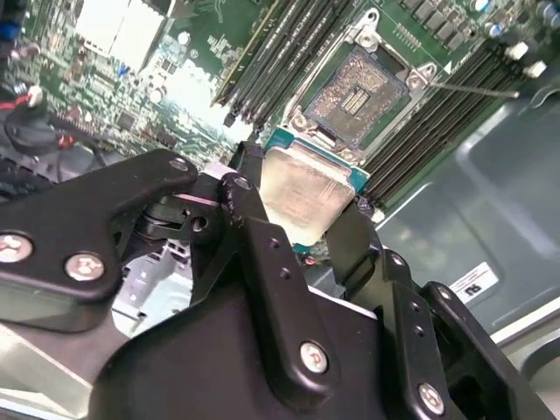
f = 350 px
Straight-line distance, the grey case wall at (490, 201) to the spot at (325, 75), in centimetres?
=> approximately 13.9 centimetres
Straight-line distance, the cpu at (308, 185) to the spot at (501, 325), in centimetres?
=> approximately 12.4 centimetres
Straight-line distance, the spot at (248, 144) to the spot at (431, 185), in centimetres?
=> approximately 19.8 centimetres
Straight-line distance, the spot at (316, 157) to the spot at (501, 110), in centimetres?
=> approximately 19.7 centimetres
